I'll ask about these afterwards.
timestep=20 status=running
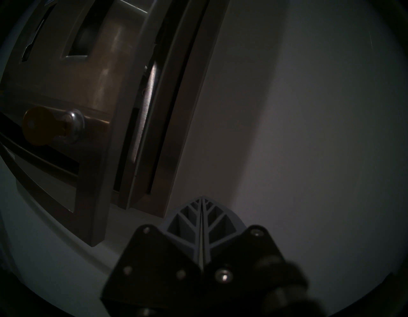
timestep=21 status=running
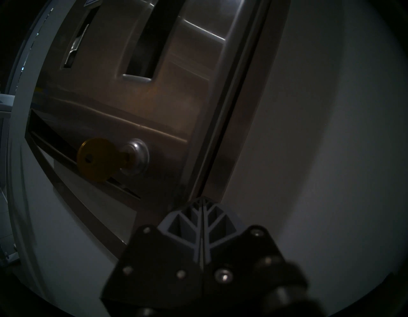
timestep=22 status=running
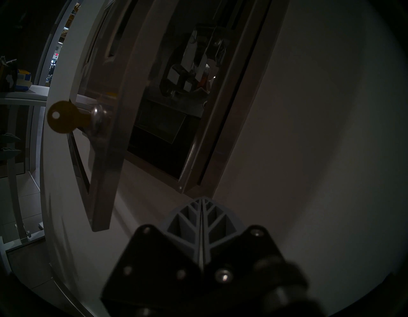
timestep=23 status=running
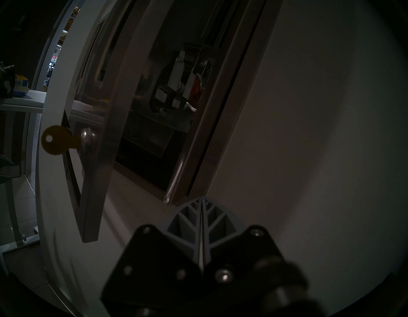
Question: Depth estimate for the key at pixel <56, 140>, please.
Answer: 0.094 m.

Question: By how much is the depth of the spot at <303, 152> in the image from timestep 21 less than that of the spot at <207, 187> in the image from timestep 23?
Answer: 0.068 m.

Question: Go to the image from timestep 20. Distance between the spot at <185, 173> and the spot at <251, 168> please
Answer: 0.079 m.

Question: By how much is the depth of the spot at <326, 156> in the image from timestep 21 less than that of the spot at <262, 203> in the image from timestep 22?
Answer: 0.049 m.

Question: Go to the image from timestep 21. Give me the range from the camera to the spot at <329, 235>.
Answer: 0.160 m.

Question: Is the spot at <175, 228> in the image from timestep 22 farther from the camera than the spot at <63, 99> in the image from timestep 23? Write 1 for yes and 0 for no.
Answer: 0

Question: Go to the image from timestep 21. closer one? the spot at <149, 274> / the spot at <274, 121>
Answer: The spot at <149, 274>.

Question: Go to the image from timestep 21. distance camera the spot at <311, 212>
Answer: 0.164 m.

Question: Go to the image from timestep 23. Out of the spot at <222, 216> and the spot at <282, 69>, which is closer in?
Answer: The spot at <222, 216>.

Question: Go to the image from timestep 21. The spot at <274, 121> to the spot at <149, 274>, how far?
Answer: 0.177 m.

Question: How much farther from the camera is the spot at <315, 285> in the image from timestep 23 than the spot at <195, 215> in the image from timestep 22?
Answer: 0.086 m.

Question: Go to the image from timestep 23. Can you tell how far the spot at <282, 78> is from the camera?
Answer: 0.192 m.

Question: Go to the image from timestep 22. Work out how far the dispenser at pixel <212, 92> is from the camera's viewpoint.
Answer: 0.164 m.

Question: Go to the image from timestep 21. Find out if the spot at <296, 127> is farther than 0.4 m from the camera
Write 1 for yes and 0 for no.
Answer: 0

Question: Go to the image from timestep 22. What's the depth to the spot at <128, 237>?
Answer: 0.304 m.

